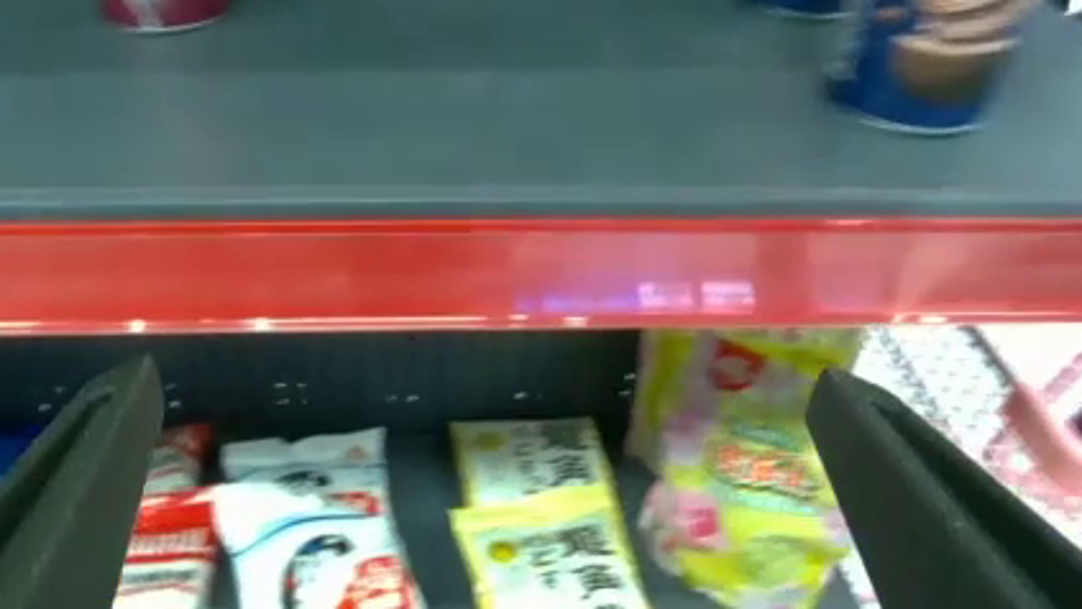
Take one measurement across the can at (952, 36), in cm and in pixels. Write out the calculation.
Physical span ~ 5.7 cm
Endpoints: (848, 6), (1010, 53)
Span in pixels = sqrt((1010 - 848)**2 + (53 - 6)**2) = 169 px
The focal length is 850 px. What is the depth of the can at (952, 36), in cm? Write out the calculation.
Depth = focal length * physical span / span in pixels = 850 * 5.7 / 169 = 28.7 cm
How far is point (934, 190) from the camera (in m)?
0.280
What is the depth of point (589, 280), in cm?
27.5
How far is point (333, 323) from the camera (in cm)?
27.9
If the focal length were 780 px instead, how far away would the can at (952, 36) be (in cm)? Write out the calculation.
Depth = focal length * physical span / span in pixels = 780 * 5.7 / 169 = 26.3 cm
